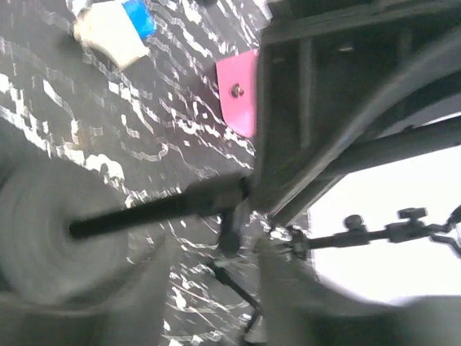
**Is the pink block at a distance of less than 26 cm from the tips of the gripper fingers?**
no

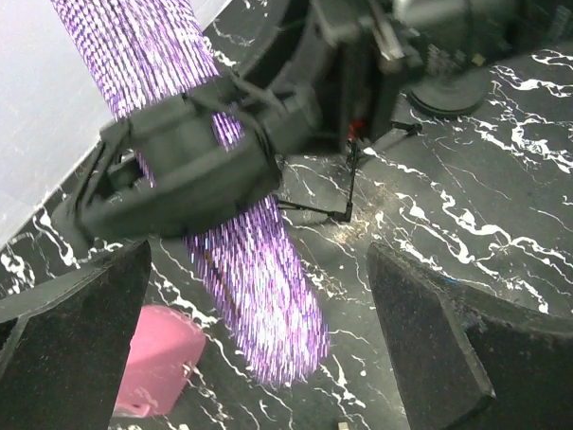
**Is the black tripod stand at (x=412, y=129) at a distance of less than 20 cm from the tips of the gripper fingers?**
no

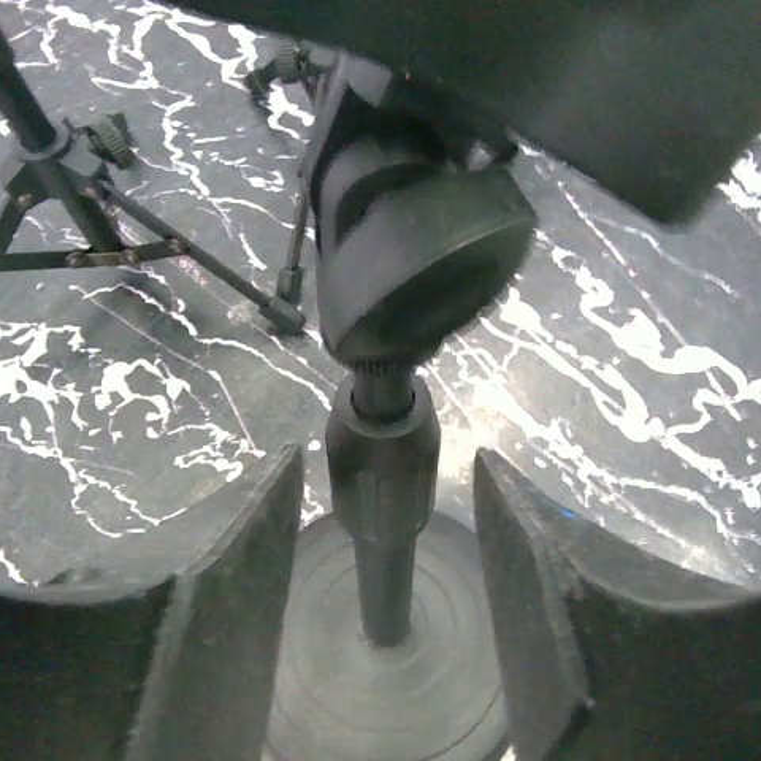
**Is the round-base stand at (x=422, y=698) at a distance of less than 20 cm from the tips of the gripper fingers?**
yes

